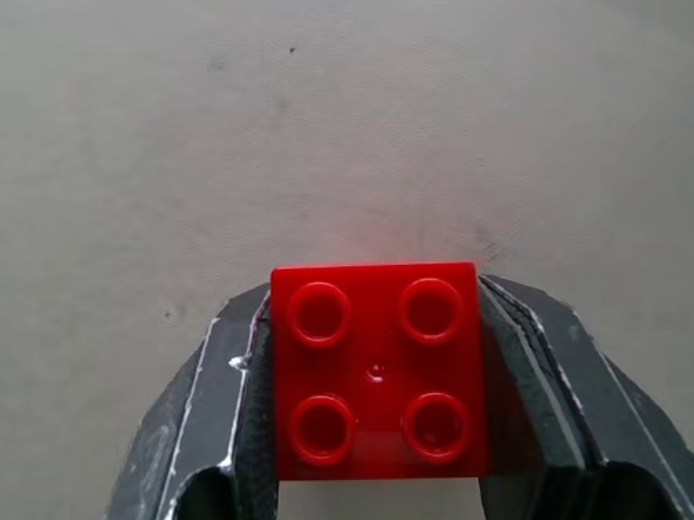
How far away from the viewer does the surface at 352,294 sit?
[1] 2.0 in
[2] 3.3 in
2

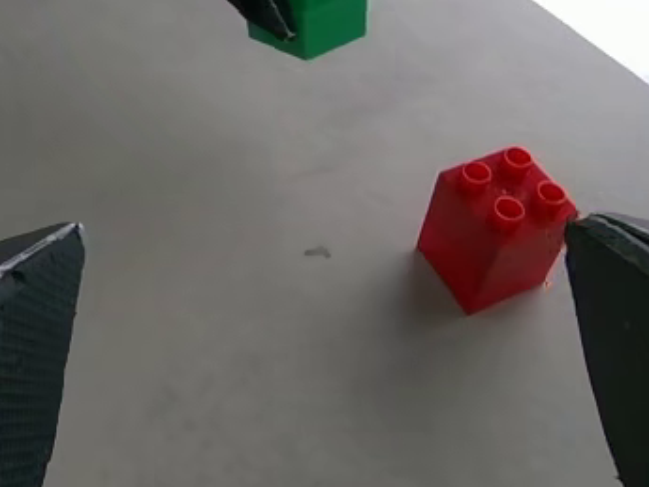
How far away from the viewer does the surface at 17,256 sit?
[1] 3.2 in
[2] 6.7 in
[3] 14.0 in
1

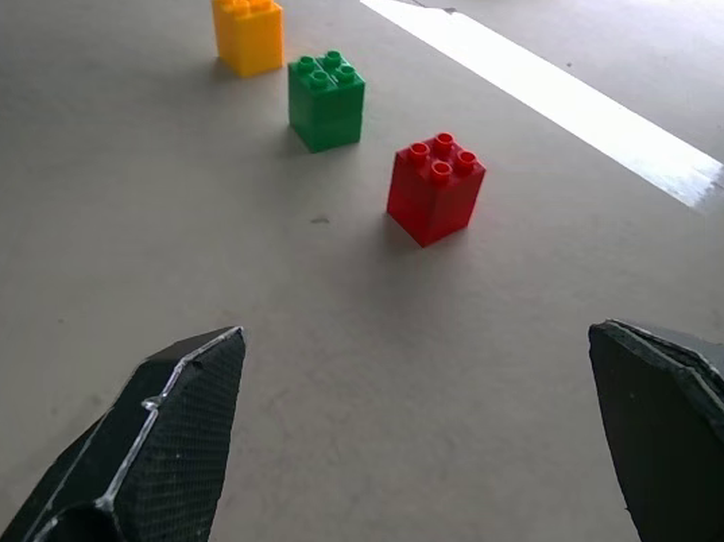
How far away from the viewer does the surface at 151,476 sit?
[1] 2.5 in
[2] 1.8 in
1

